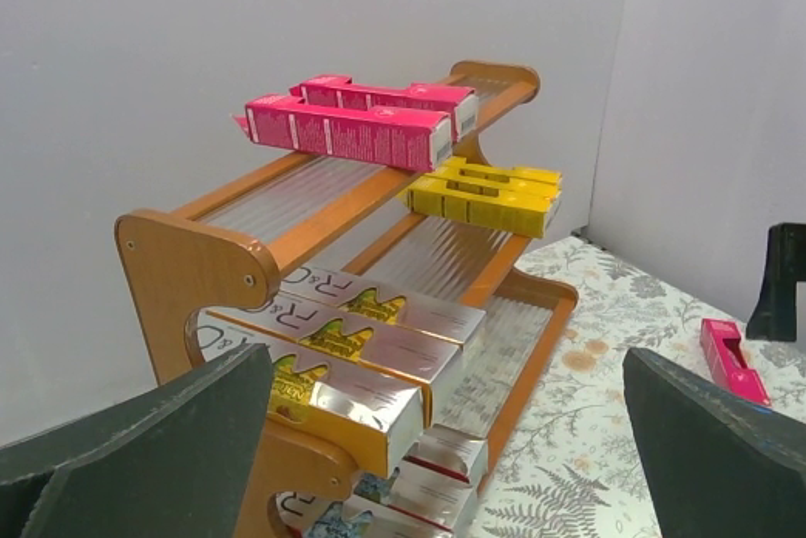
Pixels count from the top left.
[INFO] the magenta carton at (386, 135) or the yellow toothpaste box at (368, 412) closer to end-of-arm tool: the yellow toothpaste box
